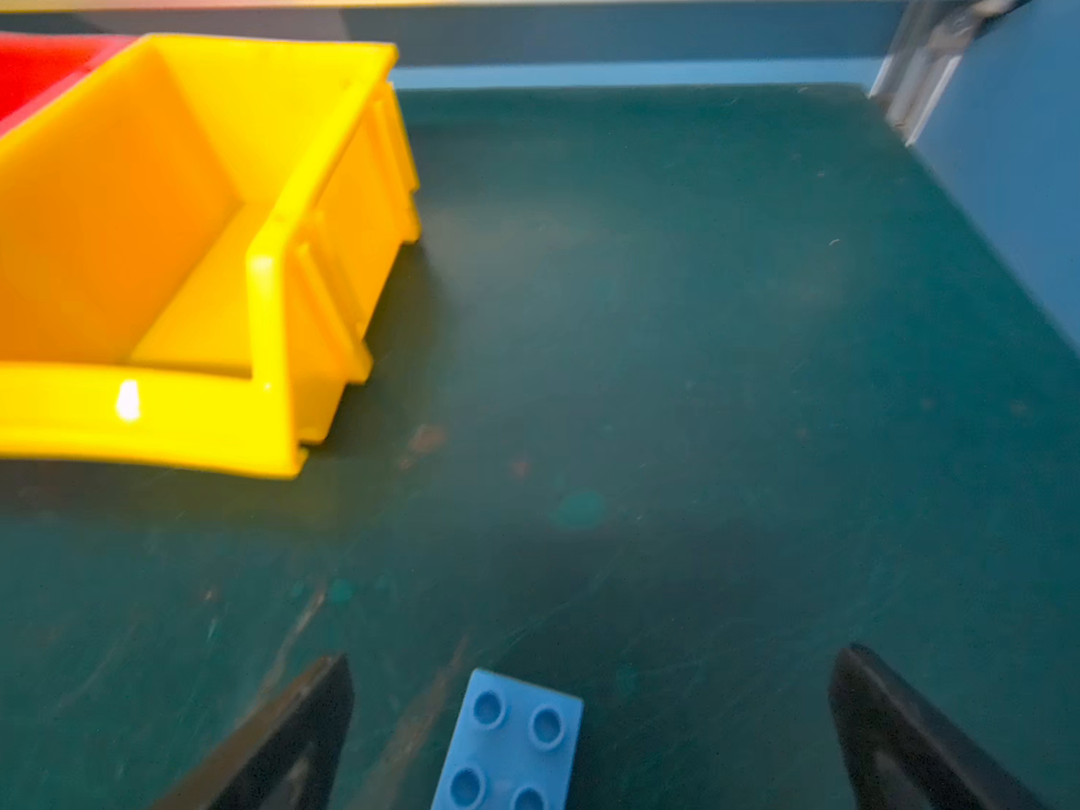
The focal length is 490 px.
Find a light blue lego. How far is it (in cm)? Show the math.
Position in the image: (505, 779)
Opposite edges: (443, 767), (565, 801)
Size in the image = √((565 - 443)² + (801 - 767)²) = 127 px
True size ≈ 3.2 cm
Depth = focal length · true size / size in the image = 490 · 3.2 / 127 = 12.3 cm
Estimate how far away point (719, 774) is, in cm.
14.0
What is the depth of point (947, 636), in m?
0.161
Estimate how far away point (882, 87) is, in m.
0.371
